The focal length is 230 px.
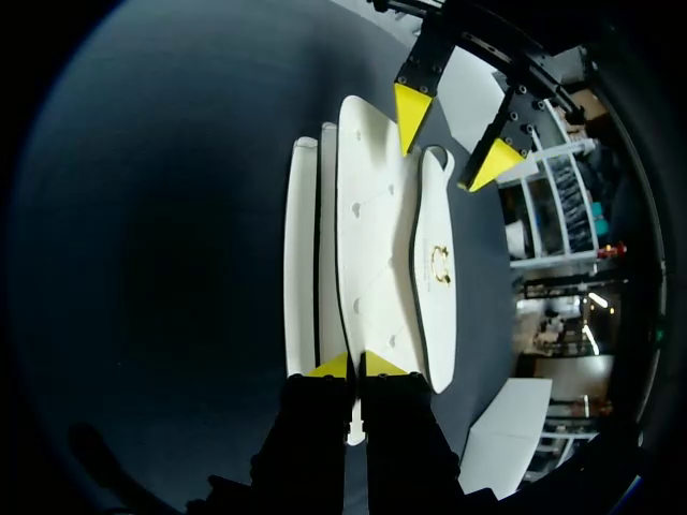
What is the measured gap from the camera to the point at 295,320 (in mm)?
141

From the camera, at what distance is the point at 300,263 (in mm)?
147

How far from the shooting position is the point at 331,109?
0.182 m

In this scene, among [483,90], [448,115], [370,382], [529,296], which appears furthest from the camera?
[529,296]

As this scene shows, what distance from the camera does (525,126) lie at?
0.086m

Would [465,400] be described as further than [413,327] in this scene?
Yes

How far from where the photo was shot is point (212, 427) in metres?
0.094

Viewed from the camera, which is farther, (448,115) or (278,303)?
(448,115)

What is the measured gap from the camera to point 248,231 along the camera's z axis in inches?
5.09

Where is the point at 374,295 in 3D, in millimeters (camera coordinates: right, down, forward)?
(9, 14, 113)

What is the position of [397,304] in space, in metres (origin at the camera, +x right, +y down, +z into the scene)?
(0.024, 0.021, 0.127)

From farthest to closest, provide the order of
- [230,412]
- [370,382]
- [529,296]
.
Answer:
[529,296] → [230,412] → [370,382]

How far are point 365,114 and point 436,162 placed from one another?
8.9 cm

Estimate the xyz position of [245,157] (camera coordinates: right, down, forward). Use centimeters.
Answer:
(-7.5, -7.5, 13.0)

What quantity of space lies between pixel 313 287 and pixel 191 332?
8.4 centimetres

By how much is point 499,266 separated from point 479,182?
42.7 cm

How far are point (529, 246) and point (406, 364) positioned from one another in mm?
2688

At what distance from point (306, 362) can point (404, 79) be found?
18.0 cm

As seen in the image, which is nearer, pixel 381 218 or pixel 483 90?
pixel 381 218

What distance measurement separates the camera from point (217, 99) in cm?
11.3

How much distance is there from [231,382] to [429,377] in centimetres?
13.0

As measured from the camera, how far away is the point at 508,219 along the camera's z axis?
2387mm

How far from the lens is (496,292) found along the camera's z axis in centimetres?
41.5
